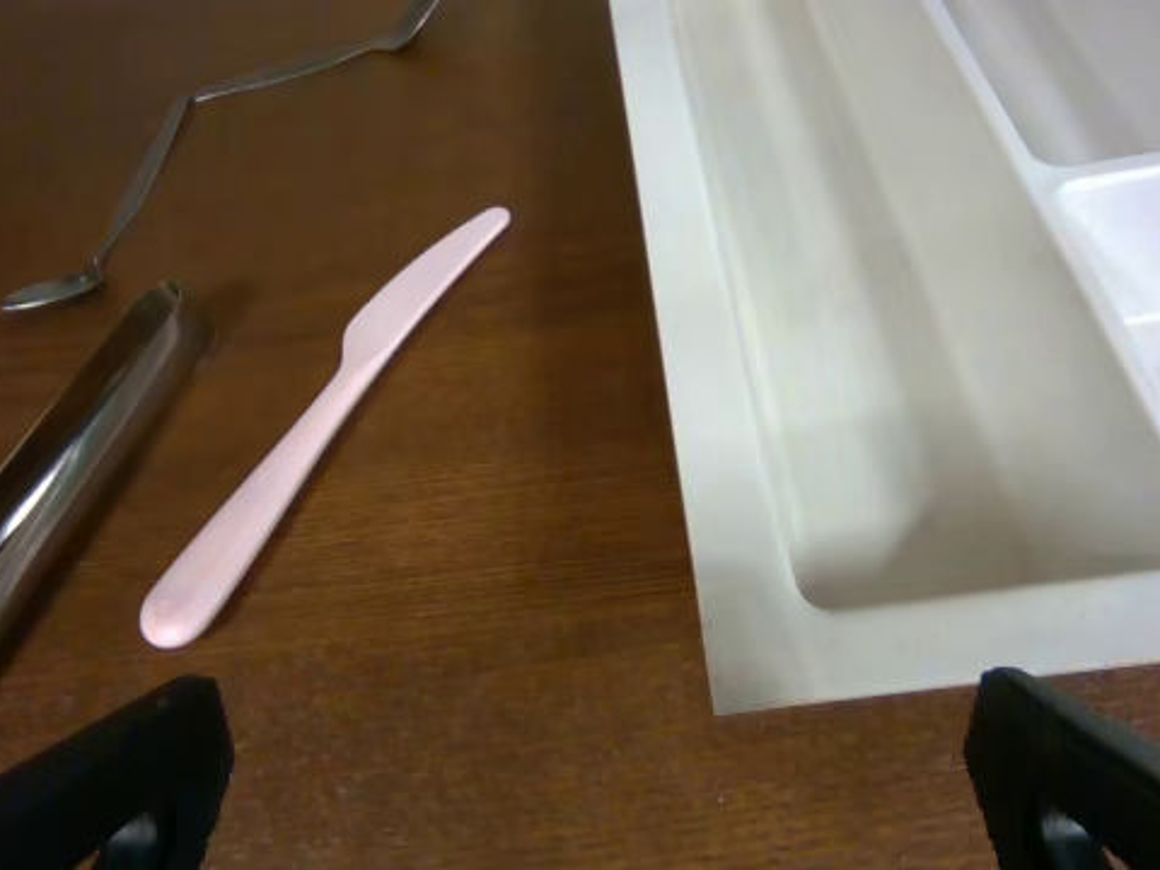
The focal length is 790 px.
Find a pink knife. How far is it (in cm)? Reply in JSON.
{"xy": [201, 578], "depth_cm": 21.8}
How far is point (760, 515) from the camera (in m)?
0.161
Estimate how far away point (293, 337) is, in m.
0.266
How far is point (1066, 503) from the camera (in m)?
0.182
